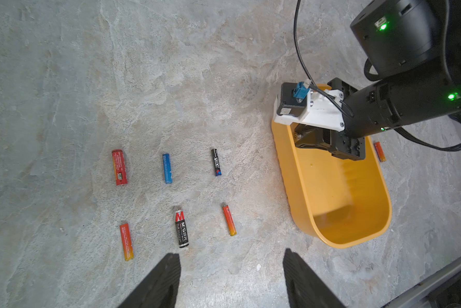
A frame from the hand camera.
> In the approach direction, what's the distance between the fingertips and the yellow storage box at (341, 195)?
20.8 centimeters.
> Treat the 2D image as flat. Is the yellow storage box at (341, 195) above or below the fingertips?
Above.
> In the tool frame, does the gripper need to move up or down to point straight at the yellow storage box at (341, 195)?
Down.
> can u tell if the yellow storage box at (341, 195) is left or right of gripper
Right.
